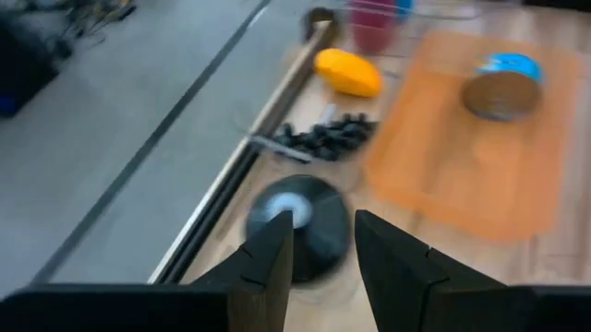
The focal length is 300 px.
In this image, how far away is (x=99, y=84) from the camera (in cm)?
205.4

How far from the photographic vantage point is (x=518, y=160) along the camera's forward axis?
1.231 feet

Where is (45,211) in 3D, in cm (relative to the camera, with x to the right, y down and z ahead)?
(-136.9, 23.1, 160.3)

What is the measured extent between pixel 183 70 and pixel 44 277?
1.36 metres

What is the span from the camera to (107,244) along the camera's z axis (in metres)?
1.42

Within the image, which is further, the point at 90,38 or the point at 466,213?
the point at 90,38

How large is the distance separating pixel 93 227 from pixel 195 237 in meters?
1.43

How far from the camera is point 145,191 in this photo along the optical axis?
5.026 ft

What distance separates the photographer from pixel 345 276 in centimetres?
34.8

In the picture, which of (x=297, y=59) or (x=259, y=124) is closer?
(x=259, y=124)

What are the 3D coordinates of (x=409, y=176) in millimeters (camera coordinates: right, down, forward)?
(146, 10, 392)

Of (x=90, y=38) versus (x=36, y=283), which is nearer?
(x=36, y=283)

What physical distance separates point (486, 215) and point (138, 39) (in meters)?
2.58

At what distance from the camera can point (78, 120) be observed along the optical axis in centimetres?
191.2

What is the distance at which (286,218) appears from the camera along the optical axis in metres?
0.10

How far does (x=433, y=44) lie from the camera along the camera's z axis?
1.427 ft

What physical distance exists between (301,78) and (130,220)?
1335 millimetres

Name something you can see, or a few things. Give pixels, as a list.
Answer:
- black-lidded jar [300, 226]
